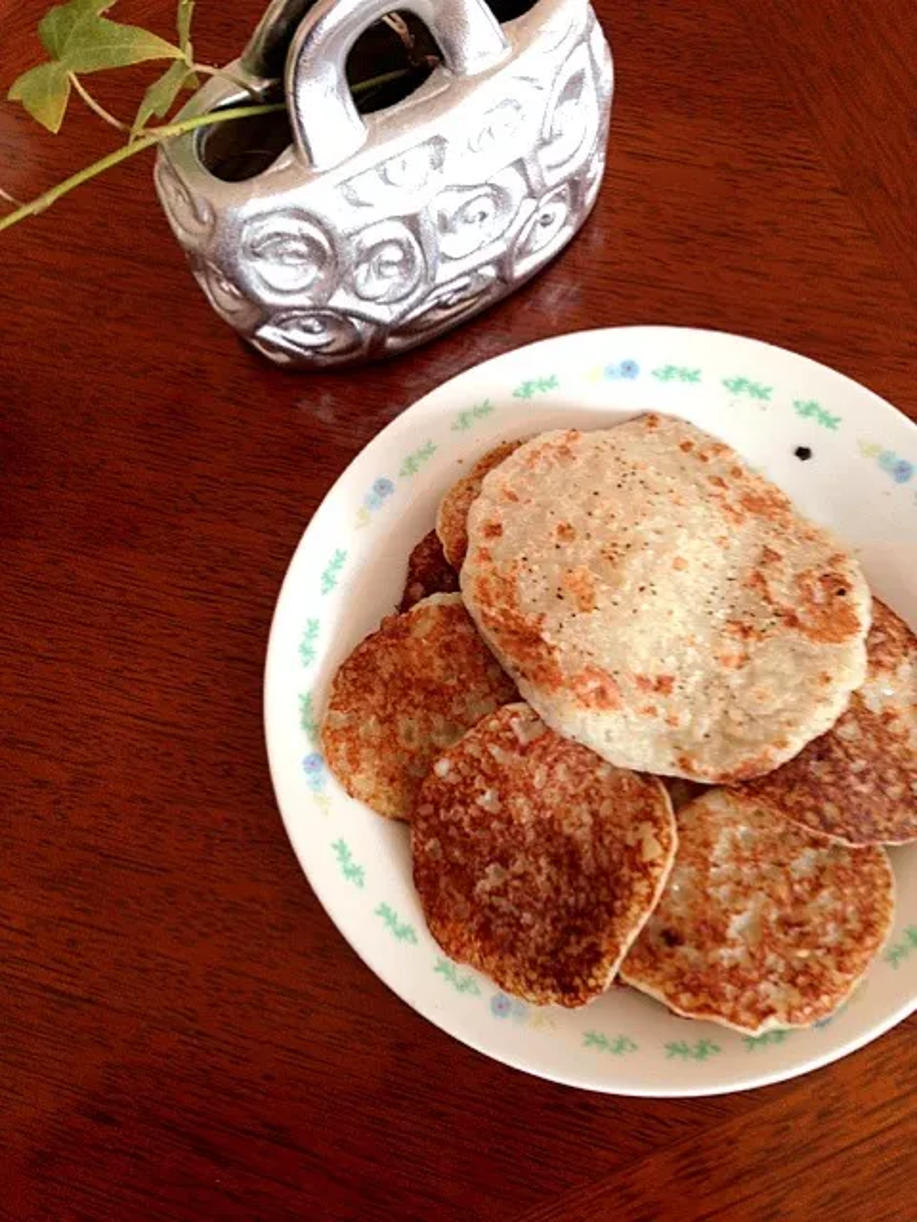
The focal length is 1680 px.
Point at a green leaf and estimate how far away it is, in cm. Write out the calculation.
Location: (113, 46)
Endpoints: (63, 48), (180, 48)
Size in pixels = 180 - 63 = 117 px
True size ≈ 3.2 cm
Distance from the camera = focal length × true size / size in pixels = 1680 × 3.2 / 117 = 45.9 cm
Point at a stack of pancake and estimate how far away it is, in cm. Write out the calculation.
Location: (639, 730)
Endpoints: (472, 472), (828, 1011)
Size in pixels = √((828 - 472)² + (1011 - 472)²) = 646 px
True size ≈ 19.4 cm
Distance from the camera = focal length × true size / size in pixels = 1680 × 19.4 / 646 = 50.5 cm
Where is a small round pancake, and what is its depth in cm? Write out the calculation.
Location: (663, 602)
Endpoints: (484, 487), (843, 709)
Size in pixels = √((843 - 484)² + (709 - 487)²) = 422 px
True size ≈ 12.7 cm
Distance from the camera = focal length × true size / size in pixels = 1680 × 12.7 / 422 = 50.6 cm
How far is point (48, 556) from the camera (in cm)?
57.7
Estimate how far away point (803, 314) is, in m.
0.572
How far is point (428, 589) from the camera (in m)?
0.545
